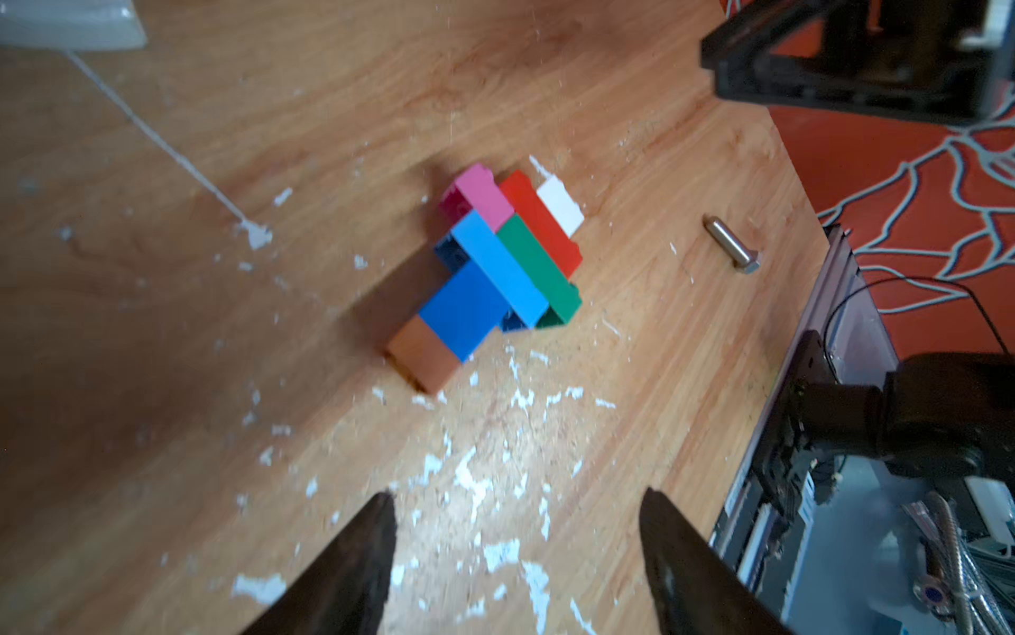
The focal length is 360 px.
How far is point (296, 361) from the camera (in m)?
0.16
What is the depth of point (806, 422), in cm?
36.2
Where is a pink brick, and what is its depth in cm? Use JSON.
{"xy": [473, 192], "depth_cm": 18.8}
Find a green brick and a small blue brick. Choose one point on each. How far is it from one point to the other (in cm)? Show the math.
Green brick: at (516, 236), depth ≈ 19.5 cm
Small blue brick: at (467, 307), depth ≈ 17.7 cm
Difference across the image ≈ 4.4 cm
Depth difference = 19.5 − 17.7 = 1.8 cm
Total distance = √(difference across the image² + depth difference²) = √(4.4² + 1.8²) = 4.8 cm
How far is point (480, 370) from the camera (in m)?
0.21
